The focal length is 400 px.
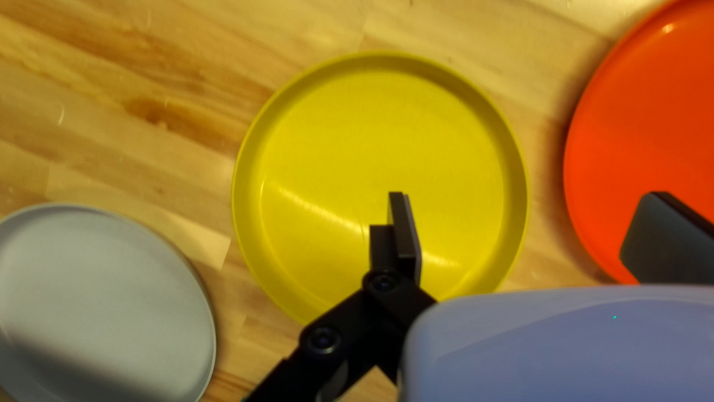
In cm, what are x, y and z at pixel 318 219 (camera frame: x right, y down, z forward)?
(-3.3, 1.5, 36.0)

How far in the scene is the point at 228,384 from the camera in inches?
16.49

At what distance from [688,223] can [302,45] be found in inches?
11.15

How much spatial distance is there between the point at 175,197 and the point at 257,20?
0.17 meters

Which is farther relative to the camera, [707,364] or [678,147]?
[678,147]

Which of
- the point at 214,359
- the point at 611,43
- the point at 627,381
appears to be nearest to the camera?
the point at 627,381

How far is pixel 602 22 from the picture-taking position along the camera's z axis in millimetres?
307

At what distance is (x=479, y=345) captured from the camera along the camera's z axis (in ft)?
0.23

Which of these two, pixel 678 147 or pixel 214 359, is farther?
pixel 214 359

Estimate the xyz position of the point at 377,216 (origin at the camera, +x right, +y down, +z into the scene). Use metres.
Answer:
(0.019, 0.012, 0.356)

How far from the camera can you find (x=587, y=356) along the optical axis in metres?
0.07

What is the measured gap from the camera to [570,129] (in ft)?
1.01

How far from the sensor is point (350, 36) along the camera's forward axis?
32.1 centimetres

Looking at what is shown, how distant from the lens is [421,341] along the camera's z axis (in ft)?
0.24

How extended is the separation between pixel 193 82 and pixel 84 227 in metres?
0.18

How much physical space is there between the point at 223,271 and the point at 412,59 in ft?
0.85

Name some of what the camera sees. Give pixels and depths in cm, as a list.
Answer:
- yellow plate [373,149]: 34.1 cm
- red plate [647,134]: 32.1 cm

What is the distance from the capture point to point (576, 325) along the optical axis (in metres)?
0.07
